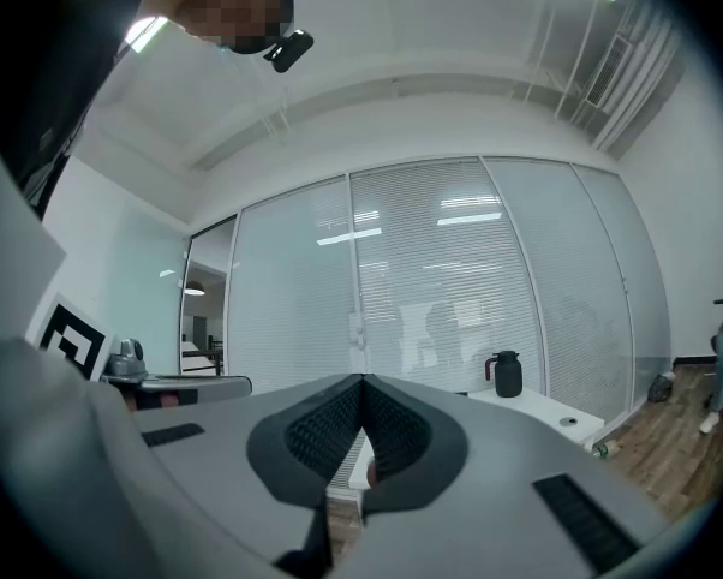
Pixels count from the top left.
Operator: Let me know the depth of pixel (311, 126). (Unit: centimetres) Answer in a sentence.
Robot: Pixel (311, 126) appears at a camera distance of 167.6 centimetres.
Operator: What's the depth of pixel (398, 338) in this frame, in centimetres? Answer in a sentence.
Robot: Pixel (398, 338) appears at a camera distance of 100.8 centimetres.
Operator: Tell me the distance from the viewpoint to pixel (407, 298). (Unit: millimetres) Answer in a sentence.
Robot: Pixel (407, 298) is at a depth of 1039 millimetres.
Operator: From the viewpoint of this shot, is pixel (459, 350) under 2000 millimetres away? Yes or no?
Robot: Yes.
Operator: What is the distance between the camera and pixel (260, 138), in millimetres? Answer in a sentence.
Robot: In camera coordinates, pixel (260, 138) has a depth of 1935 millimetres.
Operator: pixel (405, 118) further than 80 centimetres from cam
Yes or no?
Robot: Yes.
